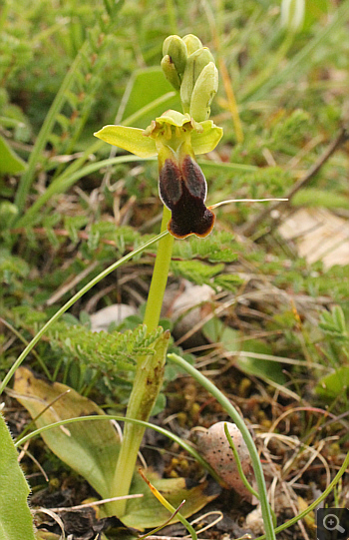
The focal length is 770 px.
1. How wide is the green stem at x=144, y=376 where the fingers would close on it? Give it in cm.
Just about 0.6 cm.
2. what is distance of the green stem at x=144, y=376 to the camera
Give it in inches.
It's 7.8 in away.
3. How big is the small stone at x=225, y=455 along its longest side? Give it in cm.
Somewhere around 2.3 cm.
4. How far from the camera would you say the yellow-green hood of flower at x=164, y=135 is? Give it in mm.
185 mm, roughly.
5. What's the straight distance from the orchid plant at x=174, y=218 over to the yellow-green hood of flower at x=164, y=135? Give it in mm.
Around 21 mm.
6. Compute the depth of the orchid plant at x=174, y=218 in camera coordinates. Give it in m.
Close to 0.180 m.
